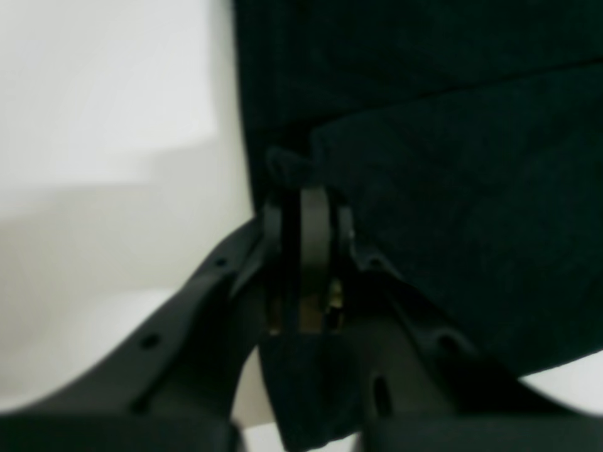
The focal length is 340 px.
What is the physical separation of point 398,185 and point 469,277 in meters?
0.055

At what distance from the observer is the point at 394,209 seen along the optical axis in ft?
0.467

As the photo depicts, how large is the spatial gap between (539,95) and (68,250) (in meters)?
0.207

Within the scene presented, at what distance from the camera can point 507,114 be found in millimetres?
145

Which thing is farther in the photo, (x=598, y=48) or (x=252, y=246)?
(x=598, y=48)

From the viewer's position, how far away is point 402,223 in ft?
0.472

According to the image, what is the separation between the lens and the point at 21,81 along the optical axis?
12.3cm

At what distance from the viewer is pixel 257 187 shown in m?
0.134

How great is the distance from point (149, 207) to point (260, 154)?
0.049 metres

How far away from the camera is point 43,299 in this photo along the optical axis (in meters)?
0.138

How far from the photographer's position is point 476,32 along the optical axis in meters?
0.137

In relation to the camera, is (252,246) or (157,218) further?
(157,218)

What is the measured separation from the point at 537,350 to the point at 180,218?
0.584 ft

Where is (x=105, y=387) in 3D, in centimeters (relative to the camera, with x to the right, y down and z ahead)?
(-3.0, 2.5, 5.2)

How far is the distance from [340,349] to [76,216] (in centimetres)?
11.9

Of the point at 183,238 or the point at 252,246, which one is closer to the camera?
the point at 252,246

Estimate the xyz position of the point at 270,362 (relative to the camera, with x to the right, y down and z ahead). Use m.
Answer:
(-0.013, 0.057, 0.141)

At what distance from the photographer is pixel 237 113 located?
0.131 metres

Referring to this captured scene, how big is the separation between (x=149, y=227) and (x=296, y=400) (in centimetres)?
9.5

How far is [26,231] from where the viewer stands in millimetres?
132

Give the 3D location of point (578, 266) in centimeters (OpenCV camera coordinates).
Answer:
(13.3, 1.9, 16.1)
